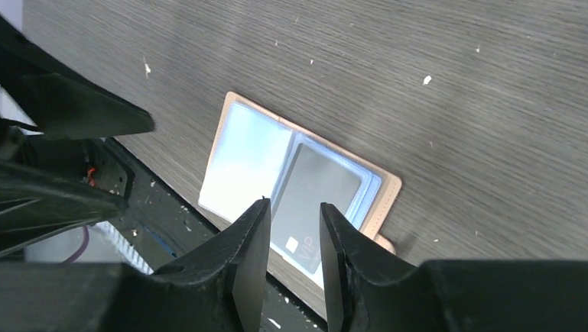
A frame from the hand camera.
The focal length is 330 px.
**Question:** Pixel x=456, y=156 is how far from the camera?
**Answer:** 18.7 cm

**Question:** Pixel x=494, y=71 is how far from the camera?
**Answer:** 17.2 cm

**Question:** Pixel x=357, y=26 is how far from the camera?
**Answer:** 21.1 cm

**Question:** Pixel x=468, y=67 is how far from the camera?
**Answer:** 17.9 cm

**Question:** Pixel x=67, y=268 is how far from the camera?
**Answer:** 3.4 cm

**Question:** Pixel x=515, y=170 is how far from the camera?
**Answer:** 17.2 cm

